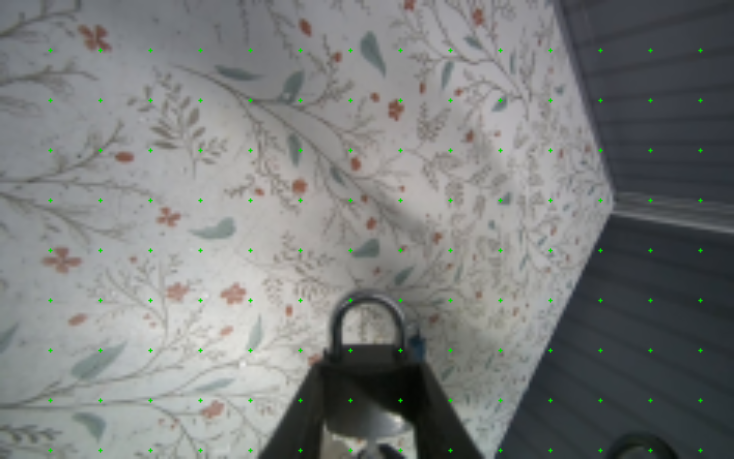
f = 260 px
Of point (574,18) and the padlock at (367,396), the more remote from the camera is point (574,18).
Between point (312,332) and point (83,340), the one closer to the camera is point (83,340).
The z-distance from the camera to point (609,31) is 351 mm.
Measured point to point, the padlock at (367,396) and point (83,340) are 191 mm apart.
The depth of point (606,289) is 582 mm.
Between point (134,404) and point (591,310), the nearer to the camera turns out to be point (134,404).
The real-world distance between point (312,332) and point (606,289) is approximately 685 mm.
